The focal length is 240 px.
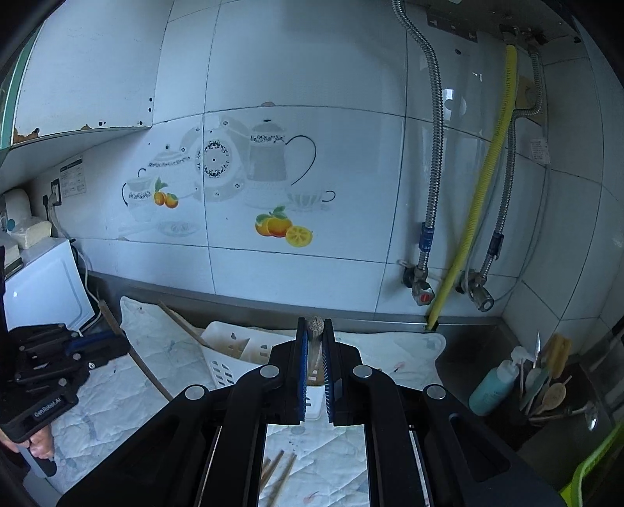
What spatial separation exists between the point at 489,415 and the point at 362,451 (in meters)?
0.269

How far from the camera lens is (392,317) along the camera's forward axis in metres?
0.443

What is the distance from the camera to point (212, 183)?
1.227 ft

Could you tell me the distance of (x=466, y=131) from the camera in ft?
0.942

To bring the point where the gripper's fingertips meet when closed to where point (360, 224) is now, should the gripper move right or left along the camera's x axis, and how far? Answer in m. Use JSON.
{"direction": "right", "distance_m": 0.079}

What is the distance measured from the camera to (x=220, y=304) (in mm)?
458

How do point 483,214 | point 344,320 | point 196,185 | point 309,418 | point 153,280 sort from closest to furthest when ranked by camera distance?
point 483,214
point 309,418
point 196,185
point 344,320
point 153,280

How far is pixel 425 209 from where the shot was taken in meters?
0.357

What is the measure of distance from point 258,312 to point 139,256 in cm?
32.0

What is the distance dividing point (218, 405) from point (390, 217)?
0.367 metres

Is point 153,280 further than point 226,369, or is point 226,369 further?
point 153,280

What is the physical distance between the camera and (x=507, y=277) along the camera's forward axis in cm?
38.6

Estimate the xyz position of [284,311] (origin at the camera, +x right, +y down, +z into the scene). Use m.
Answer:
(-0.052, 0.089, 0.453)

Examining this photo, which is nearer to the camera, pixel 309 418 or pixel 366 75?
pixel 366 75

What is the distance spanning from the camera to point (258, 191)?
1.229 ft

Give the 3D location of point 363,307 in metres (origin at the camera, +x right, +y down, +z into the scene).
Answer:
(0.100, 0.082, 0.452)

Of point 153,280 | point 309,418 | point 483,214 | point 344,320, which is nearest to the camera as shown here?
point 483,214

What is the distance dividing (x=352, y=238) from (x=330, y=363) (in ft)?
1.065

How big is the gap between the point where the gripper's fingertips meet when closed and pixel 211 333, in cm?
27.7

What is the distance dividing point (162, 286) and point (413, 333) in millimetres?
555

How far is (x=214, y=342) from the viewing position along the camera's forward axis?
13.51 inches

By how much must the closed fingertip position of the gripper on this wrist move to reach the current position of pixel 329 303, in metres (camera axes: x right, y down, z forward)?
(0.033, 0.036, 0.327)

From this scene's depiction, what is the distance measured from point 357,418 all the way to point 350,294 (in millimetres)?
383

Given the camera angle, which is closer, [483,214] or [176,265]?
[483,214]

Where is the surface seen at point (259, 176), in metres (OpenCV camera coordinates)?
(-0.084, -0.144, 0.363)

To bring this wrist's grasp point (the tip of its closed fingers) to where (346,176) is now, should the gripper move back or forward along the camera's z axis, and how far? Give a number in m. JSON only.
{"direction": "forward", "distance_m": 0.222}

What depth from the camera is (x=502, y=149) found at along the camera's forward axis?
0.283m
